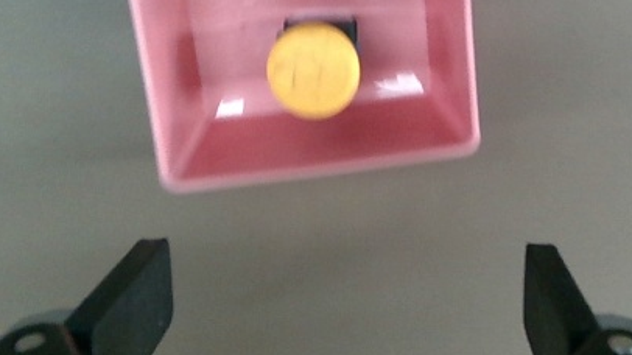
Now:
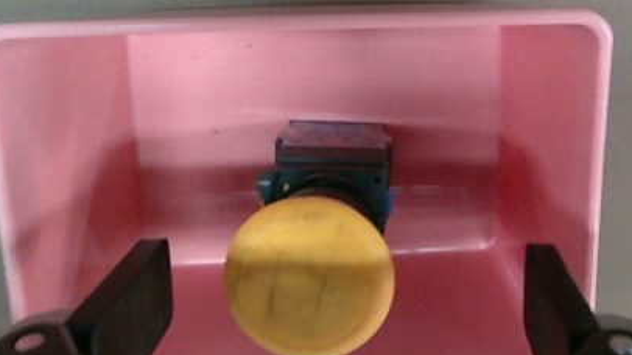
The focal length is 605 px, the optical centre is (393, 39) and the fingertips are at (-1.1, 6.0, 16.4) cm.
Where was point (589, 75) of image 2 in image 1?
out of view
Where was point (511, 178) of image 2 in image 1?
[433, 40]
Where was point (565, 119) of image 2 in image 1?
out of view
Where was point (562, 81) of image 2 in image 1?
out of view
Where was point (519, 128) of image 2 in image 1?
[432, 4]
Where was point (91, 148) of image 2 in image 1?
[174, 30]
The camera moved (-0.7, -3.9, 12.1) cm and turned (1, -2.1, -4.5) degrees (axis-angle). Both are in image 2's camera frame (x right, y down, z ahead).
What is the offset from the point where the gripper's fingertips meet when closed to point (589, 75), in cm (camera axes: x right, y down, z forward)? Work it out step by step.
Match in image 1: out of view, so can't triangulate
Estimated depth ≈ 15.5 cm
Right of the camera = (x - centre x) · depth / focal length = (589 - 393) · 15.5 / 605 = 5.0 cm
Down from the camera = (y - centre y) · depth / focal length = (75 - 39) · 15.5 / 605 = 0.9 cm
From the fingertips = (right, down, depth) - fingertips = (5.0, 0.9, 15.5) - (-1.1, 6.0, 16.4) = (6.1, -5.1, -0.9) cm
Between the fingers? no
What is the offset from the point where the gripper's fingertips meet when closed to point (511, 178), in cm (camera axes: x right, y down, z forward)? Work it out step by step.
Match in image 1: (433, 40)
Lens distortion: small
With the camera's turn undone = (433, 40) rotated by (-1, 2.1, 4.5) degrees = (455, 55)
Shift in y = 55 - 178 = -123 px
Pixels from centre = 55 - 39 = 16 px
Depth = (focal length · move down - pixels from centre · move ahead) / shift = (605 · (-3.9) - 16 · 12.1) / (-123) = (-2359.5 - 193.6) / (-123) = -2553.1 / (-123) = 20.8 cm
Right of the camera = (x - centre x) · depth / focal length = (511 - 393) · 20.8 / 605 = 4.1 cm
Down from the camera = (y - centre y) · depth / focal length = (178 - 39) · 20.8 / 605 = 4.8 cm
From the fingertips = (right, down, depth) - fingertips = (4.1, 4.8, 20.8) - (-1.1, 6.0, 16.4) = (5.2, -1.2, 4.4) cm
Between the fingers? no
